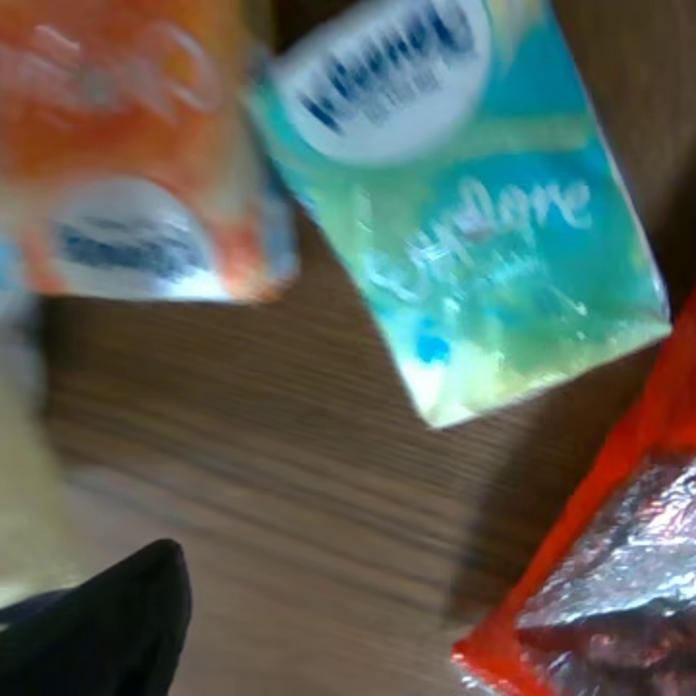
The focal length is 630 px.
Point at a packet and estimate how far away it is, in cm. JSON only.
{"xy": [422, 109], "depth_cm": 10.7}
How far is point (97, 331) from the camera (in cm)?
16.1
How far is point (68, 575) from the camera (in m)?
0.117
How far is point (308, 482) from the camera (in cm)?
16.7
